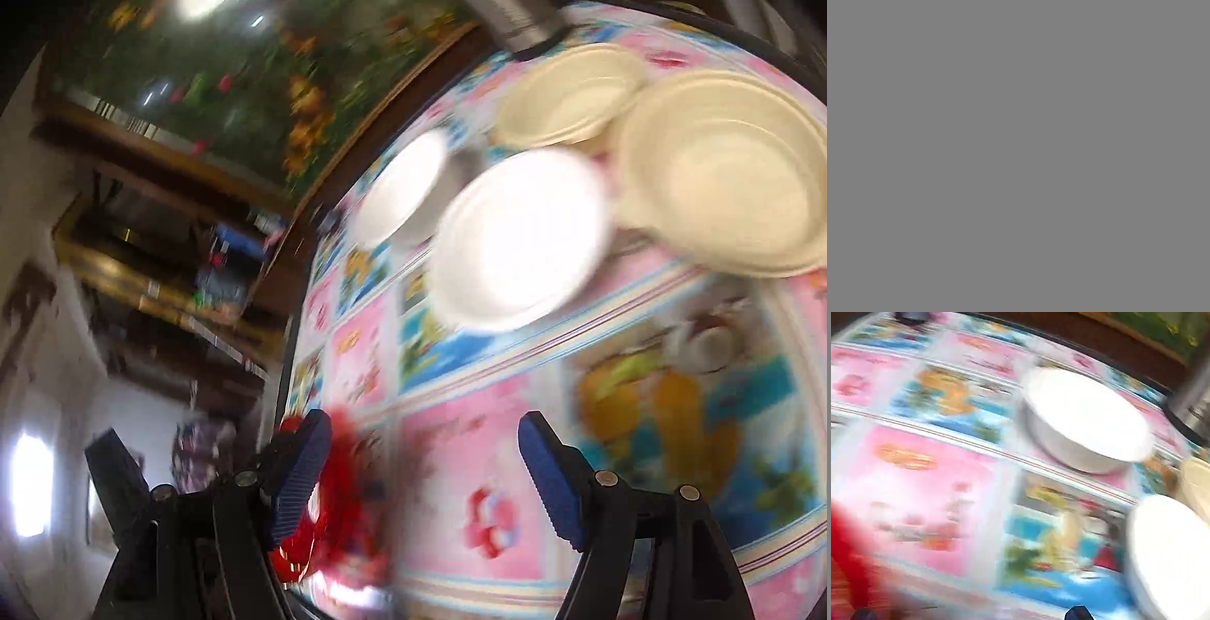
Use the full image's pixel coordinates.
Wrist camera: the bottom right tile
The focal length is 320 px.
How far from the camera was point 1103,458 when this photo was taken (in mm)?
288

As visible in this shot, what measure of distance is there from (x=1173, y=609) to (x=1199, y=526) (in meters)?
0.082

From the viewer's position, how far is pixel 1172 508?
27.0 cm

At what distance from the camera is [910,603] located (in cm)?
17.7

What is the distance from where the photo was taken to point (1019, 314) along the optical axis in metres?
1.181

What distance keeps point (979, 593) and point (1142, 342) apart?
130.1cm

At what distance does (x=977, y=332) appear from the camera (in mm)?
529

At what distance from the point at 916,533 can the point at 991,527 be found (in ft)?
0.190

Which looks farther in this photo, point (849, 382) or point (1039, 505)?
point (849, 382)

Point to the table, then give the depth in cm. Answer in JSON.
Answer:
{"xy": [936, 500], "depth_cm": 24.2}

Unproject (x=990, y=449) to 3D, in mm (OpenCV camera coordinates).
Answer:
(-29, -16, 305)

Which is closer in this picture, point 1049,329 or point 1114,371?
point 1114,371

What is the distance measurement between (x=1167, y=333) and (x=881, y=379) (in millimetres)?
1299

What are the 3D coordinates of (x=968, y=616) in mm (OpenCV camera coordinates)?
(-32, 96, 184)

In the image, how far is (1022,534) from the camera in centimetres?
24.7

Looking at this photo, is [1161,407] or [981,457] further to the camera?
[1161,407]

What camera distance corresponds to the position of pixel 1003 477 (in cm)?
28.4

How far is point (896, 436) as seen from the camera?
0.915ft
